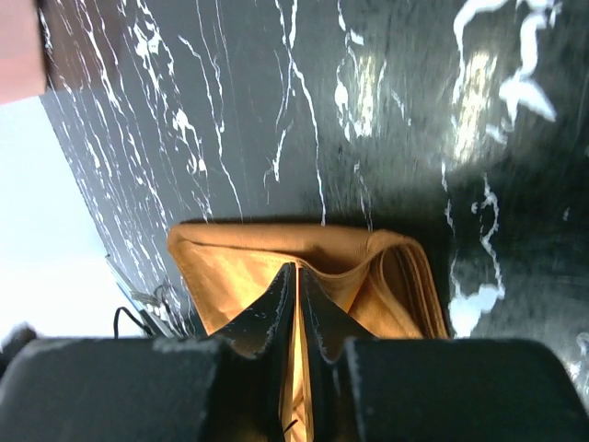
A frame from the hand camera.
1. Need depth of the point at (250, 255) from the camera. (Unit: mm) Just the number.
214
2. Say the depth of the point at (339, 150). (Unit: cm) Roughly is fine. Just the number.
14
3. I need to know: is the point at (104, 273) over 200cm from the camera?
nope
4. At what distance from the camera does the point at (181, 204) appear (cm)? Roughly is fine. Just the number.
29
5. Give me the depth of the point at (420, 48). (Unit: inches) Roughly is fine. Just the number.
4
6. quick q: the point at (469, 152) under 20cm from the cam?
yep
